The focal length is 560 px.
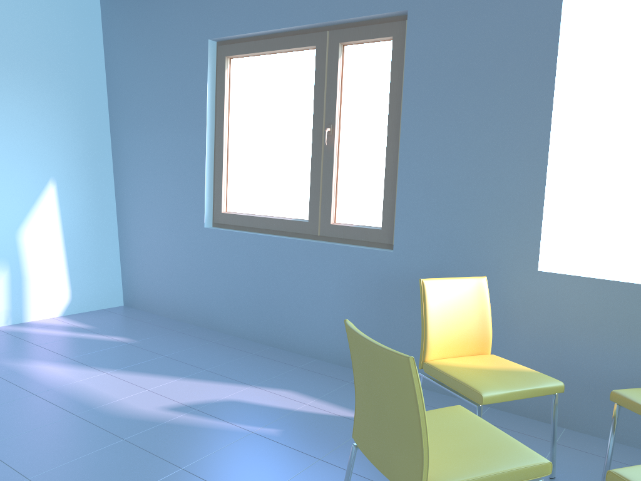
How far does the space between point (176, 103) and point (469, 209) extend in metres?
2.27

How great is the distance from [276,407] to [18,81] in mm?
2923

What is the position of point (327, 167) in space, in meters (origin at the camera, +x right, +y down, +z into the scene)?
(0.04, -0.43, 3.29)

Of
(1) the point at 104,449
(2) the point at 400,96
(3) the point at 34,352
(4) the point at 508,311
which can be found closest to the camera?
(1) the point at 104,449

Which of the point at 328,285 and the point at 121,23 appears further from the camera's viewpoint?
the point at 121,23

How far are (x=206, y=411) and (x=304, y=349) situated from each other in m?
0.96

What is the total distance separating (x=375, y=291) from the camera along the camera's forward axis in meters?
3.10

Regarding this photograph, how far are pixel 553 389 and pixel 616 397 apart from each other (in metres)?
0.21

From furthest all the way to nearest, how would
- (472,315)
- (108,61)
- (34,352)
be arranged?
1. (108,61)
2. (34,352)
3. (472,315)

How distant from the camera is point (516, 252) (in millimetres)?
2635

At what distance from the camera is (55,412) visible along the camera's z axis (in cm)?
249

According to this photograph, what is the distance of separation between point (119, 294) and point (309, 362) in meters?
1.93

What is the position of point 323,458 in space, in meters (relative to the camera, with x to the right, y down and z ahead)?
(0.01, 0.86, 2.19)

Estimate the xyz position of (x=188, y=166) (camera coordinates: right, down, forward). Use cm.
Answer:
(-93, -52, 391)

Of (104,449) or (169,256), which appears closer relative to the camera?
(104,449)

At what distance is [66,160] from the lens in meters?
4.10

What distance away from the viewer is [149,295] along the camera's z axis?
4.26m

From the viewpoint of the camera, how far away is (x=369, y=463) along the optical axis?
2164 millimetres

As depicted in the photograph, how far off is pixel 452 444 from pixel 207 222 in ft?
8.83

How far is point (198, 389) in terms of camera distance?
2.83 meters

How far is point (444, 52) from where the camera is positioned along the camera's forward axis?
2775 mm

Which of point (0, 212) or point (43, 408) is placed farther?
point (0, 212)

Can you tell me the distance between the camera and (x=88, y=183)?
13.9ft
